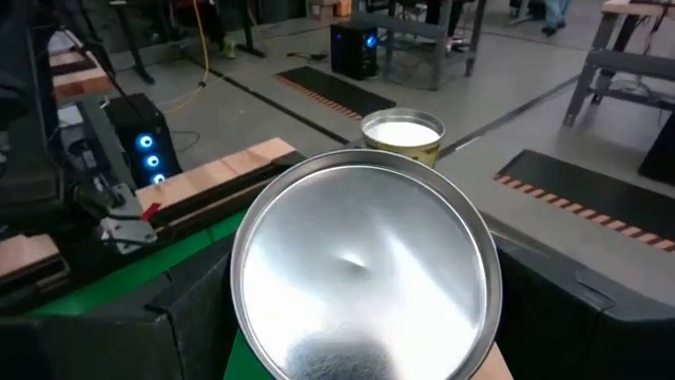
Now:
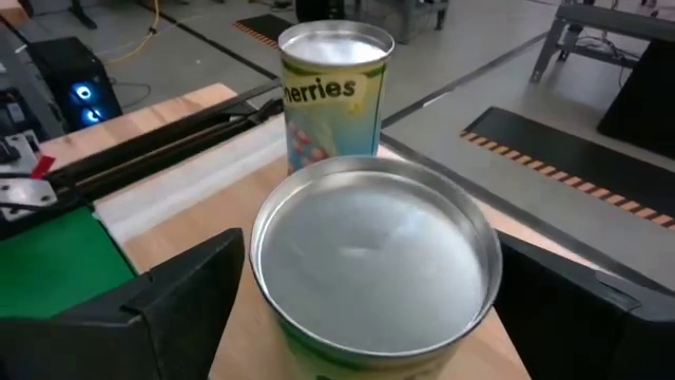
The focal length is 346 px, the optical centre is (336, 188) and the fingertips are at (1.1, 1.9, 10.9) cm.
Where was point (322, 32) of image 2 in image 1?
[390, 116]
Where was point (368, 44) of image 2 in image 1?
[425, 127]
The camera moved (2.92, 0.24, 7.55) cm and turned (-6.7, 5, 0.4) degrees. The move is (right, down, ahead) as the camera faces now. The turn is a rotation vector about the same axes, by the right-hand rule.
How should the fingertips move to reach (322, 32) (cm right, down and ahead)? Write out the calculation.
Match in image 1: (390, 116)
Lens distortion: small
Corrected for the turn = (390, 116) rotated by (6.7, -5, -0.4) degrees = (360, 73)
Shift in y = 73 - 32 = 41 px
Pixels from centre = 73 - 188 = -115 px
Depth = (focal length * move down - pixels from centre * move ahead) / shift = (346 * 0.24 - (-115) * 7.55) / 41 = (83.04 - (-868.25)) / 41 = 951.29 / 41 = 23.2 cm
Right of the camera = (x - centre x) * depth / focal length = (322 - 336) * 23.2 / 346 = -0.9 cm
Down from the camera = (y - centre y) * depth / focal length = (32 - 188) * 23.2 / 346 = -10.5 cm
From the fingertips = (right, down, depth) - fingertips = (-0.9, -10.5, 23.2) - (1.1, 1.9, 10.9) = (-2.0, -12.4, 12.3) cm
Between the fingers? no
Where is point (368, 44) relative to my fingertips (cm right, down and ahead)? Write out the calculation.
Match in image 1: (425, 127)
Lens distortion: small
Corrected for the turn = (425, 127) rotated by (6.7, -5, -0.4) degrees = (395, 85)
Shift in y = 85 - 44 = 41 px
Pixels from centre = 85 - 188 = -103 px
Depth = (focal length * move down - pixels from centre * move ahead) / shift = (346 * 0.24 - (-103) * 7.55) / 41 = (83.04 - (-777.65)) / 41 = 860.69 / 41 = 21.0 cm
Right of the camera = (x - centre x) * depth / focal length = (368 - 336) * 21.0 / 346 = 1.9 cm
Down from the camera = (y - centre y) * depth / focal length = (44 - 188) * 21.0 / 346 = -8.7 cm
From the fingertips = (right, down, depth) - fingertips = (1.9, -8.7, 21.0) - (1.1, 1.9, 10.9) = (0.8, -10.6, 10.1) cm
Between the fingers? no
